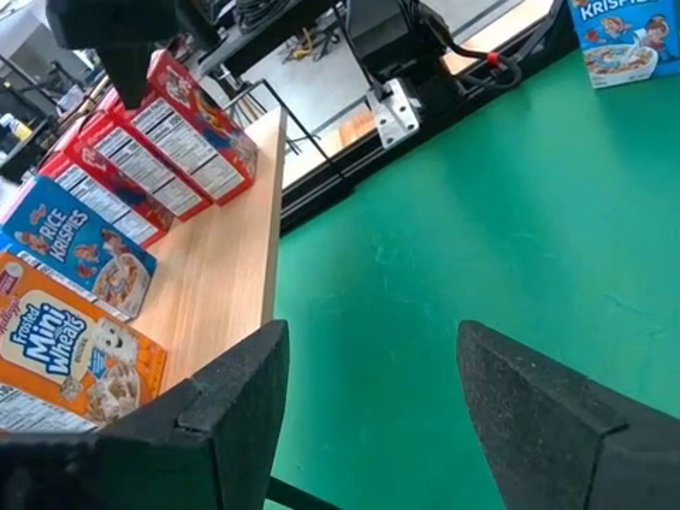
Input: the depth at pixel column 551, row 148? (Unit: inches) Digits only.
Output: 17.2
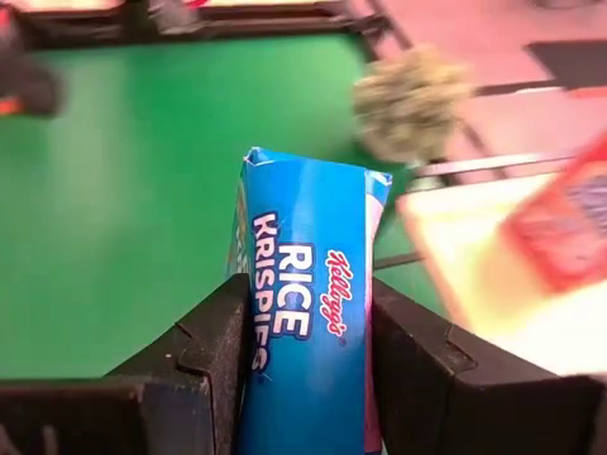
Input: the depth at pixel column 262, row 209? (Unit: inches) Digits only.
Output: 3.8
